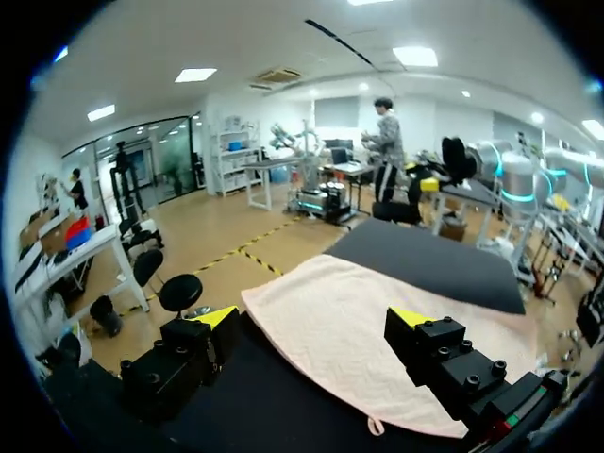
1. Camera-to-spot at (206, 143) range in metres?
Somewhere near 3.13 metres.
2. Distance of the towel at (349, 330) from the lens in metres?
Around 0.35 metres.
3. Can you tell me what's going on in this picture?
Two black grippers with yellow tips are poised over a pale cloth on a dark table, in a bright robotics workspace with people and machines in the background.
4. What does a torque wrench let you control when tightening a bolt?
How much turning force is applied
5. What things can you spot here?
Cloth, grippers, tables, stools, shelves, robot arms, people, ceiling lights
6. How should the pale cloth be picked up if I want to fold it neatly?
Pinch it gently by two neighbouring corners and lift slowly so it hangs flat.
